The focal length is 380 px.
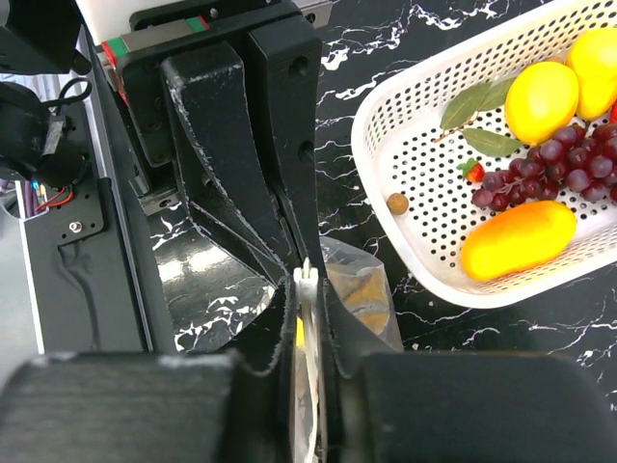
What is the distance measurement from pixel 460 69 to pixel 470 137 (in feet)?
0.255

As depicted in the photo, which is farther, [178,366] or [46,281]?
[46,281]

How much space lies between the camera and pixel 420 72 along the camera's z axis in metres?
0.370

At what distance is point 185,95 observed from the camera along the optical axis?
4.05 inches

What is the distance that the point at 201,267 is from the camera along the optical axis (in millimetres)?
450

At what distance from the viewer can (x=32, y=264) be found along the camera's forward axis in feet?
1.550

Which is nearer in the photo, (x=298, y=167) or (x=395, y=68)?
(x=298, y=167)

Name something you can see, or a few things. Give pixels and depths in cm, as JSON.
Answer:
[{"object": "orange-yellow fruit", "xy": [520, 240], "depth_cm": 35.0}]

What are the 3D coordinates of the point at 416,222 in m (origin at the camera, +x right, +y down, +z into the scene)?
(0.117, -0.015, 0.422)

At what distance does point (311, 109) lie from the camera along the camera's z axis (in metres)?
0.133

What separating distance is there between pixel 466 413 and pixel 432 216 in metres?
0.411

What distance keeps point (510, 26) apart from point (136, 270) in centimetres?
48.9

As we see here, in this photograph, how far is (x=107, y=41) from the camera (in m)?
0.102

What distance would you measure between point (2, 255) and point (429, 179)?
545 millimetres

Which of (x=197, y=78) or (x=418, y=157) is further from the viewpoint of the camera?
(x=418, y=157)

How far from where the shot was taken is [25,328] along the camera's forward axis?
46.0 centimetres

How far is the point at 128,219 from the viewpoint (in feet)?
1.563

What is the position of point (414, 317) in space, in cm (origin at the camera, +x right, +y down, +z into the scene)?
(11.0, 8.9, 40.9)
